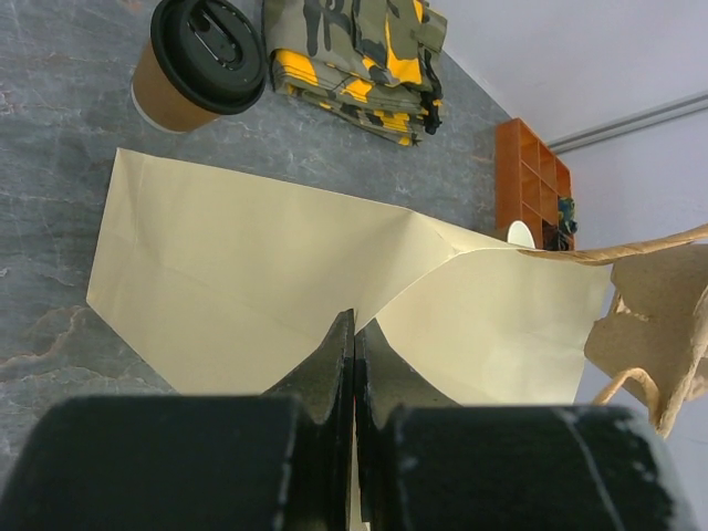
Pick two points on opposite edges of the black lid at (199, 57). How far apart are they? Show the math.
Actual size: about 8.1 cm
Edges: (157, 57), (264, 57)
Size in the image = 264 - 157 = 107 px
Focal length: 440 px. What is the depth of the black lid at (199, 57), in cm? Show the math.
Depth = focal length * actual size / size in the image = 440 * 8.1 / 107 = 33.3 cm
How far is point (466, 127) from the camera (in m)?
0.767
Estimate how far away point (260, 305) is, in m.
0.180
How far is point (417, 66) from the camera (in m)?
0.595
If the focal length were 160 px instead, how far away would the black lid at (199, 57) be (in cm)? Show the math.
Depth = focal length * actual size / size in the image = 160 * 8.1 / 107 = 12.1 cm
